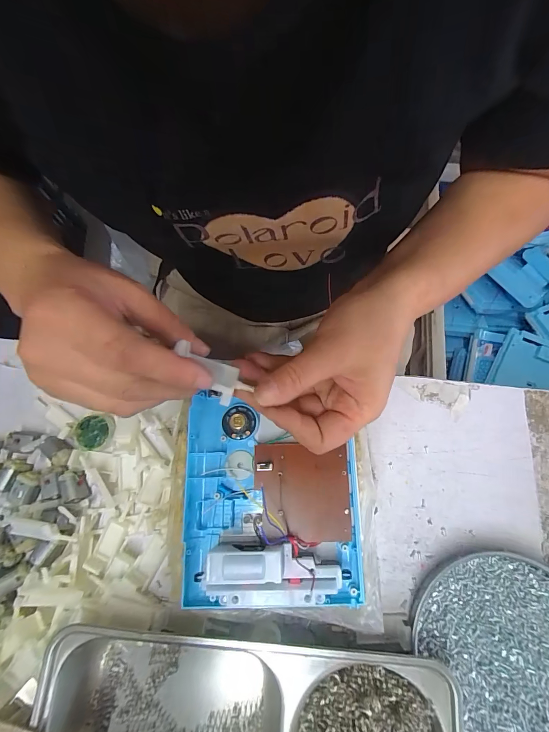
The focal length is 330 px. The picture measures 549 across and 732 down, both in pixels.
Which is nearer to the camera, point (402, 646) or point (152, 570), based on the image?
point (402, 646)

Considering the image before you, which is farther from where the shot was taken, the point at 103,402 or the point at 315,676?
the point at 315,676

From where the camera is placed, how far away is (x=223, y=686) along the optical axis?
9.58 inches

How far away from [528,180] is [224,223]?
0.248 m

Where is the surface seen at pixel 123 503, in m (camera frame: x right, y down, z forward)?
(-0.134, 0.124, 0.297)

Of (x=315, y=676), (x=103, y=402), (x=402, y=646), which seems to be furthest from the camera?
(x=402, y=646)

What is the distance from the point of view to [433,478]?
284mm

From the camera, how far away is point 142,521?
0.945ft

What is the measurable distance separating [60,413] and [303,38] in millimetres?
339

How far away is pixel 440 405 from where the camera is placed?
11.94 inches

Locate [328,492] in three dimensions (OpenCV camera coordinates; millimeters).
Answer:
(43, 101, 254)

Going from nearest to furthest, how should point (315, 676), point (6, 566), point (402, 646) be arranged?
point (315, 676) → point (402, 646) → point (6, 566)

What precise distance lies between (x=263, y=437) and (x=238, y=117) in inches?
8.48

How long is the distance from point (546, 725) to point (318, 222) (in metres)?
0.383

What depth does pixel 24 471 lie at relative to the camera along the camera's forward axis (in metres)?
0.308

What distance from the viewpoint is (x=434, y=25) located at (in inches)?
5.57

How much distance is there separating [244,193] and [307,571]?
0.249 metres

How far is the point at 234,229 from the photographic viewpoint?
220 mm

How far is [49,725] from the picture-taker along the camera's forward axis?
0.222m

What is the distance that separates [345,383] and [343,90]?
0.150 meters

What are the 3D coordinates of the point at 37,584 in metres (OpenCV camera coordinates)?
(-0.181, 0.168, 0.253)

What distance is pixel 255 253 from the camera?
0.256 meters

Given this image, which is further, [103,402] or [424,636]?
[424,636]
